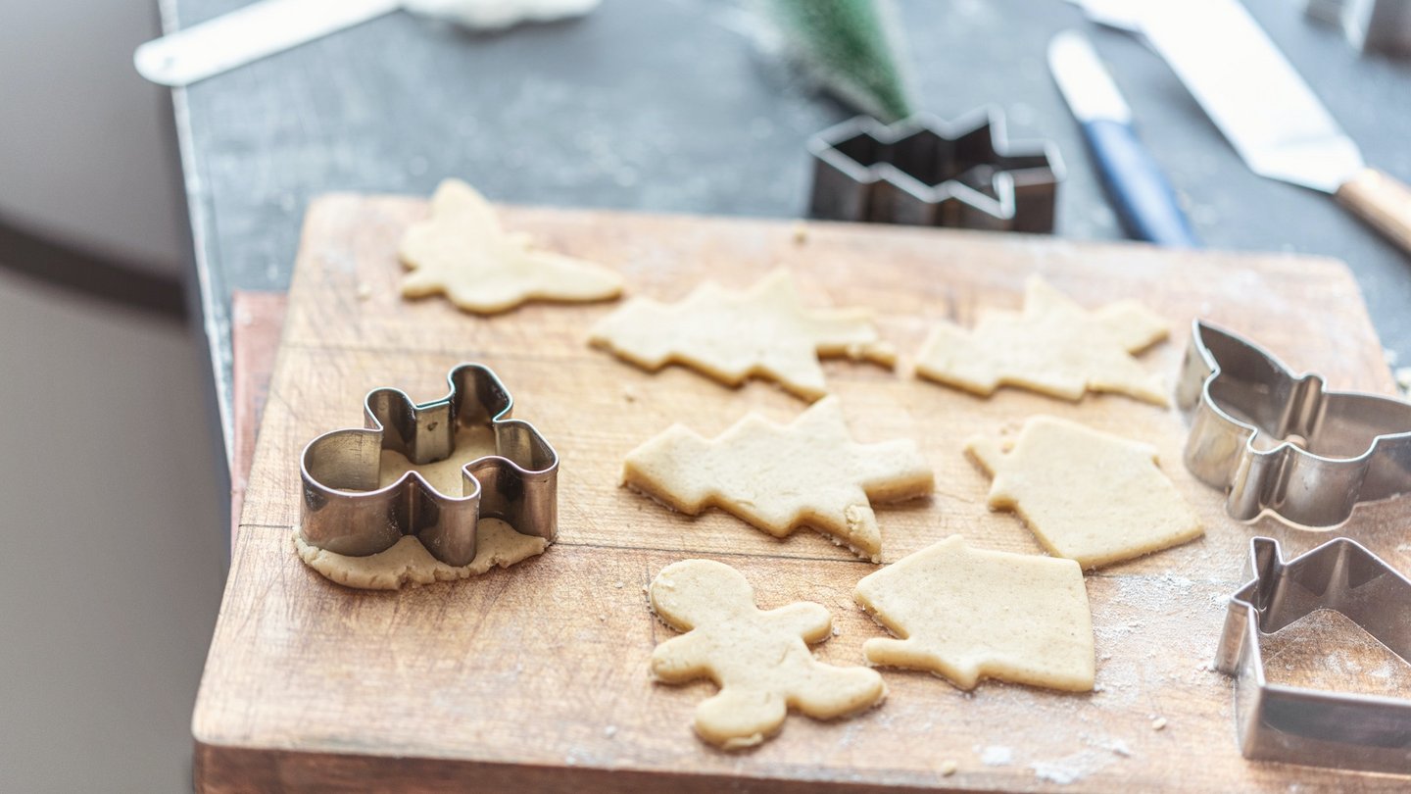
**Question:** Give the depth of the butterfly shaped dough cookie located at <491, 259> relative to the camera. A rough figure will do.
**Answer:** 60 cm

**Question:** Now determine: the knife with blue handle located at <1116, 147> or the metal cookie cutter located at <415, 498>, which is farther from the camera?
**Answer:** the knife with blue handle

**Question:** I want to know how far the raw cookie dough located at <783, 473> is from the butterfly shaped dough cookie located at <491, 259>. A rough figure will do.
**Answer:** 12 cm

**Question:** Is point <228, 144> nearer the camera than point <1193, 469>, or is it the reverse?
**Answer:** point <1193, 469>

